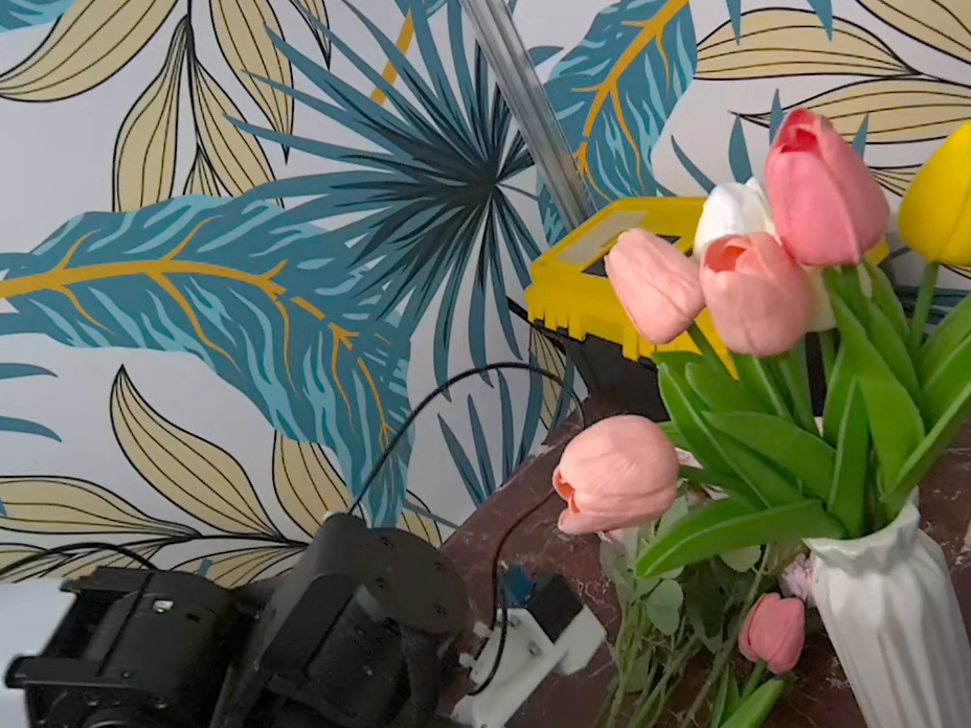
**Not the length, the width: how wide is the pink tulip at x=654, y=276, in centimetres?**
2.9 centimetres

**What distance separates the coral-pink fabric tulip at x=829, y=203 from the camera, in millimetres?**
214 millimetres

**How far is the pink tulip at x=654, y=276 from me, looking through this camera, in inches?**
10.6 inches

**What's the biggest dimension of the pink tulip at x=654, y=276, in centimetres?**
4.1 centimetres

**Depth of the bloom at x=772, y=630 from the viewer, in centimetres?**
43.7 centimetres

